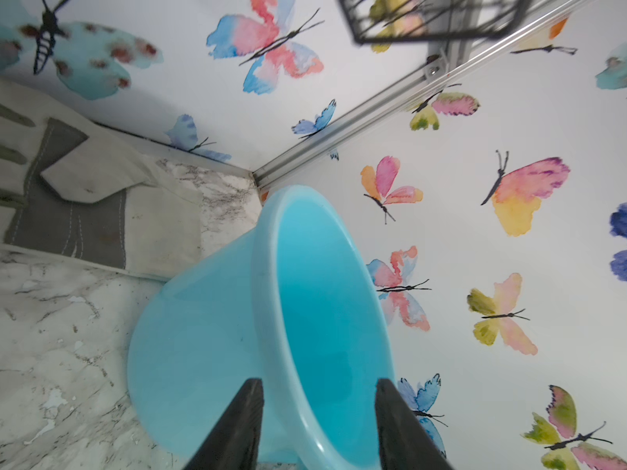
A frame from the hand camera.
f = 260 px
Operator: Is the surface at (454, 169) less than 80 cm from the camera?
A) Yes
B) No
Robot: A) Yes
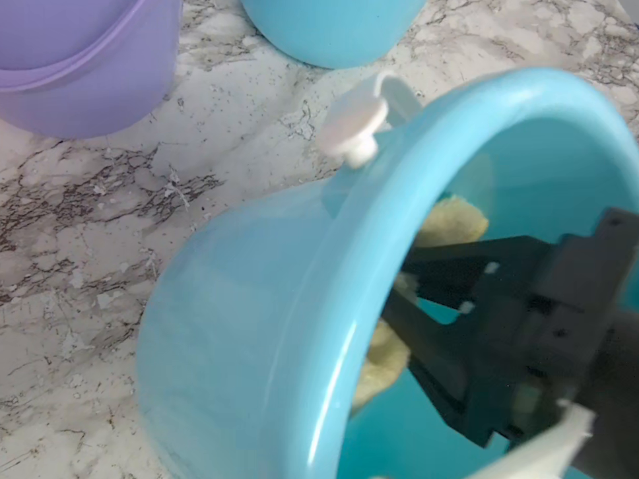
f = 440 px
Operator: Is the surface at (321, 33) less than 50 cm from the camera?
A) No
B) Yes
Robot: B) Yes
